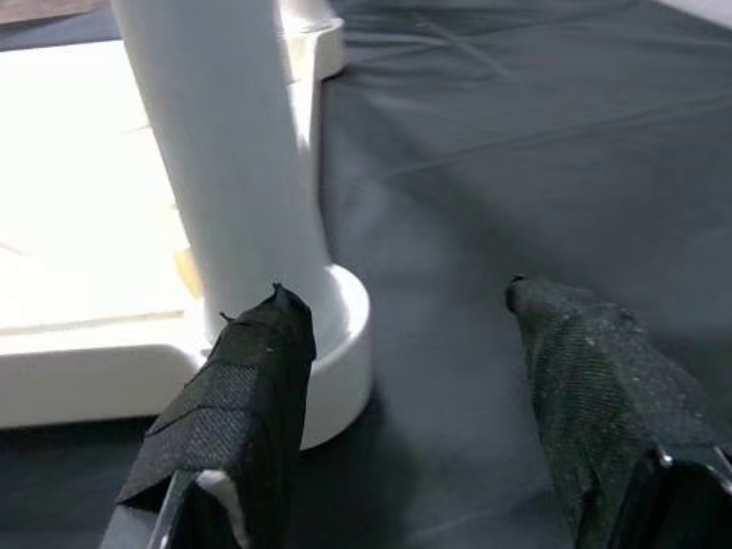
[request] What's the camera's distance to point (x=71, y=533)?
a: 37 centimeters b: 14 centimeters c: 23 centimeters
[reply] b
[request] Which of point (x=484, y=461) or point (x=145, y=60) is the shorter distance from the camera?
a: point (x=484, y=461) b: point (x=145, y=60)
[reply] b
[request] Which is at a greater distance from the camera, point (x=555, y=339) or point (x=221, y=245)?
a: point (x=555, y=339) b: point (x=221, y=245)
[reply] b
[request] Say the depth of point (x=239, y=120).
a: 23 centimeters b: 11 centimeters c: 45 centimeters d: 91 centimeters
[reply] b
